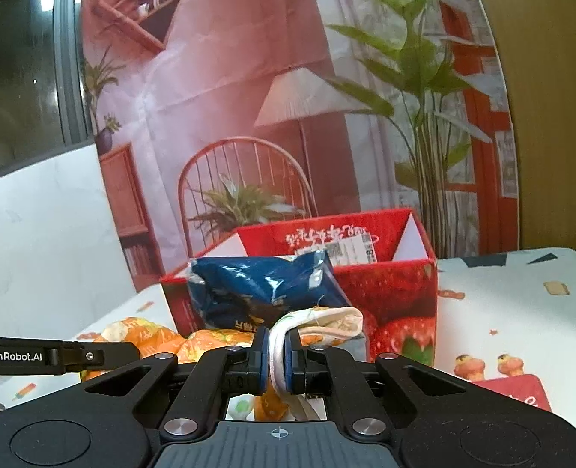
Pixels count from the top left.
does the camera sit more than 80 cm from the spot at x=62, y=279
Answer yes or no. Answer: yes
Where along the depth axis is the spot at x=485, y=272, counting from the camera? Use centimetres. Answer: ~47.0 cm
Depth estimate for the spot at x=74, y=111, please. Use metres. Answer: ~1.168 m
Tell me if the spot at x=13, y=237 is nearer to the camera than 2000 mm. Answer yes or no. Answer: yes
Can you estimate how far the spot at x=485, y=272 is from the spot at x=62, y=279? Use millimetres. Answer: ~1408 mm
